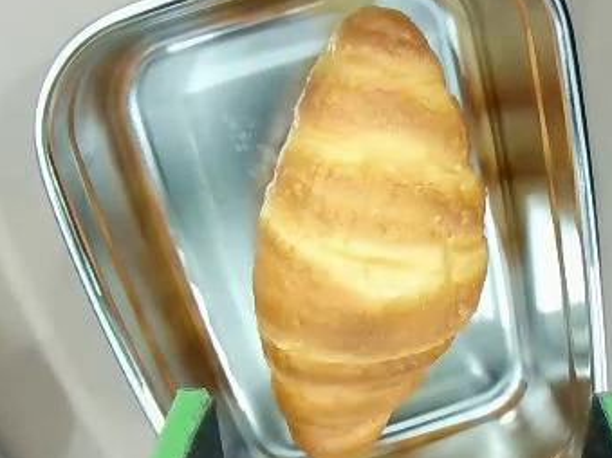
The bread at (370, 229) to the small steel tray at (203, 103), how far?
68 mm
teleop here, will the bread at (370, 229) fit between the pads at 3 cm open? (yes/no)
No
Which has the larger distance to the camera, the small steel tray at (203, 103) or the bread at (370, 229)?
The small steel tray
